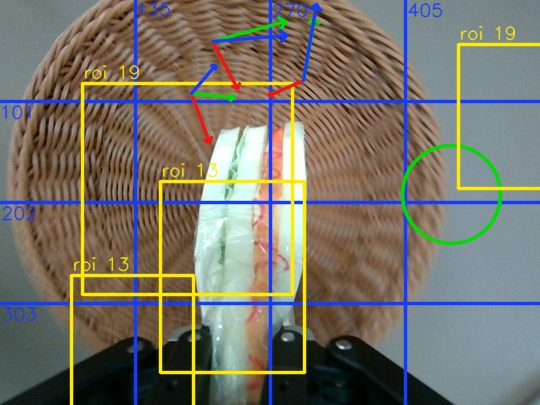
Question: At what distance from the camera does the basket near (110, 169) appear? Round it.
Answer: 26cm

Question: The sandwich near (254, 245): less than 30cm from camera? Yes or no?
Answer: yes

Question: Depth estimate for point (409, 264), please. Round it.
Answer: 22cm

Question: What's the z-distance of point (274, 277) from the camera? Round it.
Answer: 13cm

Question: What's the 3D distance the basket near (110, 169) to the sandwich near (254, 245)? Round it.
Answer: 18cm

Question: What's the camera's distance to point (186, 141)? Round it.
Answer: 26cm

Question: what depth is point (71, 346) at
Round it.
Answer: 29cm

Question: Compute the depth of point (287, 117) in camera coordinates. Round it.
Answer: 25cm

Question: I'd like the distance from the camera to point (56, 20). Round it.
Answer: 26cm

